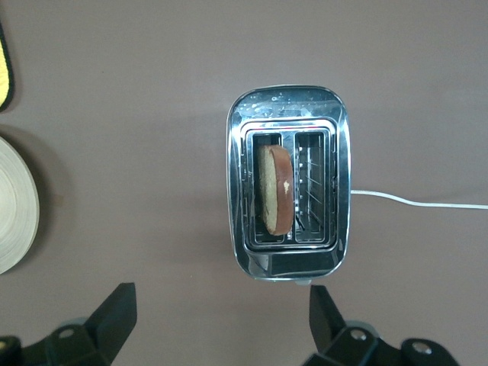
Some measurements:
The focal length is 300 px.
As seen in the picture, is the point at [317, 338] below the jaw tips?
Yes.
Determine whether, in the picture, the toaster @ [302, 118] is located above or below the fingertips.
In the picture, the toaster @ [302, 118] is above the fingertips.
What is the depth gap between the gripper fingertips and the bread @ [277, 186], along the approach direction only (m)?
0.16 meters forward.
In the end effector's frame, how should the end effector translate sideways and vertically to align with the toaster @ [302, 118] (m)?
It's 0.08 meters to the right and 0.12 meters up in the gripper's frame.
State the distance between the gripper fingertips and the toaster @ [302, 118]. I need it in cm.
The toaster @ [302, 118] is 25 centimeters away.
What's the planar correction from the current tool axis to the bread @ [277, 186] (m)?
The sideways and vertical offset from the gripper's axis to the bread @ [277, 186] is 0.05 meters to the right and 0.04 meters up.
